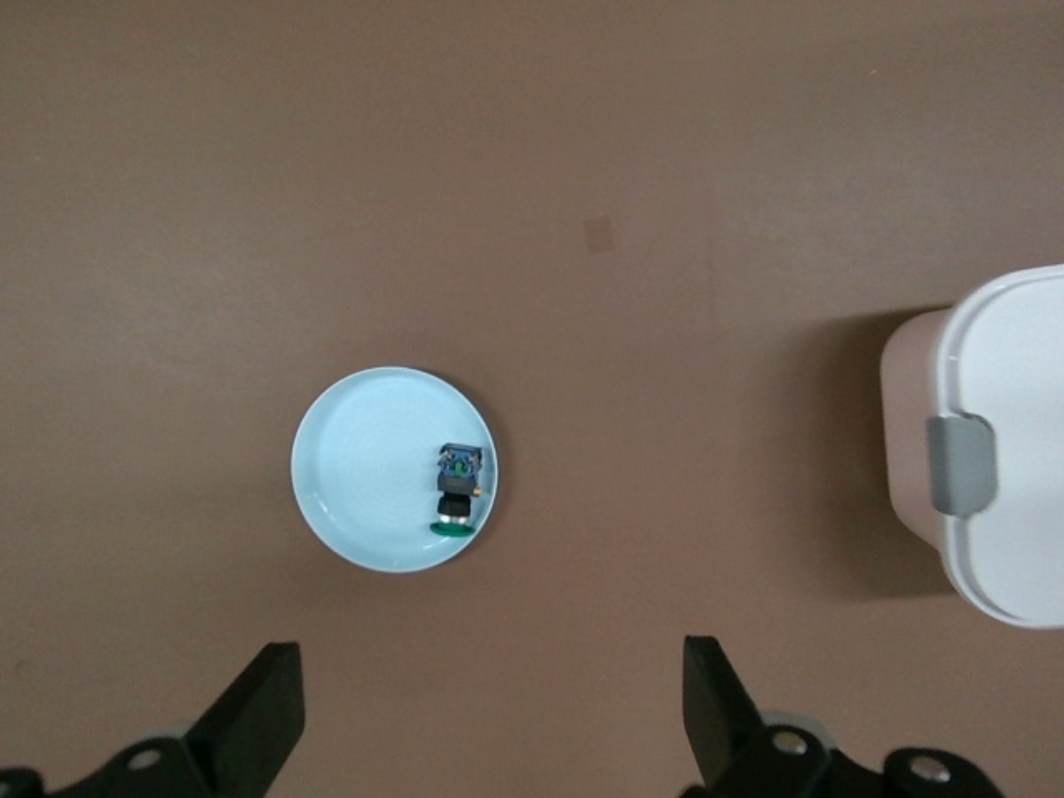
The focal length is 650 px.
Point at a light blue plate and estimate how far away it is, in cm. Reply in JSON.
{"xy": [371, 436], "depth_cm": 58.3}
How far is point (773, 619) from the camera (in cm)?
58.6
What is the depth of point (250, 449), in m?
0.591
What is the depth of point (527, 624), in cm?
59.7
